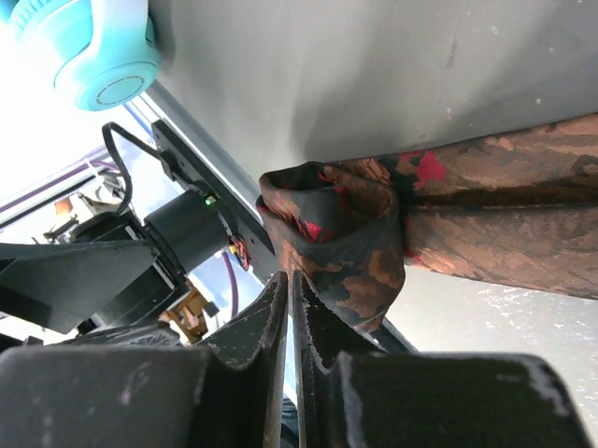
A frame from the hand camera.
- Tell me the distance from the viewpoint to the roll at pixel (340, 233).
- ~13.7 cm.
- How far would I have to move to get from point (272, 346) to the roll at pixel (340, 233) in a straight line?
- ~6.9 cm.
- Estimate depth: point (577, 239).
- ~9.6 cm.
- Give me the range from the camera to point (206, 161).
- ~31.9 cm.
- Which of the two, point (38, 96) or point (272, 346), is further from the camera?
- Point (38, 96).
- camera to point (96, 38) distance pls
- ~19.4 cm.
- How much distance separates the camera from point (578, 143)?
- ~9.1 cm.
